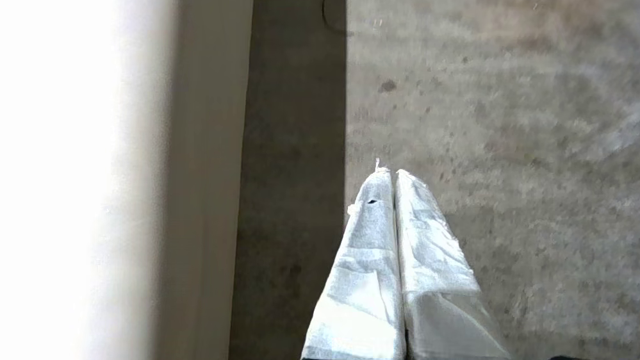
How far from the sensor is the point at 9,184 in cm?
20.8

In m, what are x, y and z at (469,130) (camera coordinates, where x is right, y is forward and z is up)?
(0.243, 0.665, 0.080)

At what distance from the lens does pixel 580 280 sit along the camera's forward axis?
604 mm

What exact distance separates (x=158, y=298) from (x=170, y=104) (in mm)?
104

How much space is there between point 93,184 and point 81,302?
5.7cm

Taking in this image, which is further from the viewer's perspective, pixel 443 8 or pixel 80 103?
pixel 443 8

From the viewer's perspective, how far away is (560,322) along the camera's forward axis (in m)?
0.591

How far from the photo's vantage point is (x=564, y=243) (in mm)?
618

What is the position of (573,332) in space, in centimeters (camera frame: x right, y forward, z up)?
(38.6, 58.7, -23.2)

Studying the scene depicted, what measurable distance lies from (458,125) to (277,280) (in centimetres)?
37.7

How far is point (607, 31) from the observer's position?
70.1cm

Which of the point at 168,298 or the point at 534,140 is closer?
the point at 168,298

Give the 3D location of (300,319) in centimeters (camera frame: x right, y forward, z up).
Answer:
(-2.9, 60.4, -20.8)

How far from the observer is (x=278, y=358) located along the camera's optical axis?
0.592 m

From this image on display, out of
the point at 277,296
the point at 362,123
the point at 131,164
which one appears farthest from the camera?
the point at 362,123

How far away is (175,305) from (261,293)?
0.394 m

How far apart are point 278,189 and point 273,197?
1.6 cm

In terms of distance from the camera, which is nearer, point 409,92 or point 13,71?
point 13,71

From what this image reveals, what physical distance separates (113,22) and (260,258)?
0.444m

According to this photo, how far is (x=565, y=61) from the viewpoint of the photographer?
69.0 cm

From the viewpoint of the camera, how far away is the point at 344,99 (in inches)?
26.88

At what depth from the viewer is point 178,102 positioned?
0.800 ft

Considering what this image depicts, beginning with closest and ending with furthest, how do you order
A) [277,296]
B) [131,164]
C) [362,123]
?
[131,164] < [277,296] < [362,123]
